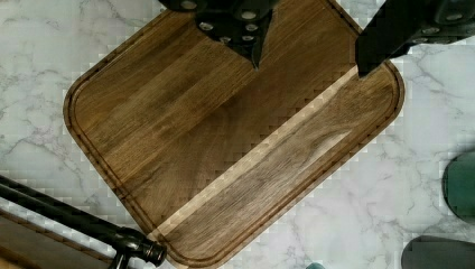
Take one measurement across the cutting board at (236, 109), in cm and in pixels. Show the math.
Actual size ≈ 31.4 cm
Edges: (159, 16), (306, 194)
Size in the image = sqrt((306 - 159)^2 + (194 - 16)^2) = 231 px
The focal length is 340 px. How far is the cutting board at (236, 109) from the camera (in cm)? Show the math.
Depth = focal length * actual size / size in the image = 340 * 31.4 / 231 = 46.2 cm
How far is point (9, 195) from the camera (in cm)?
38.2
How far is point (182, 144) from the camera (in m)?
0.46
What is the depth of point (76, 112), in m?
0.46
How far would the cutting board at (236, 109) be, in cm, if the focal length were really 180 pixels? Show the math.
Depth = focal length * actual size / size in the image = 180 * 31.4 / 231 = 24.5 cm
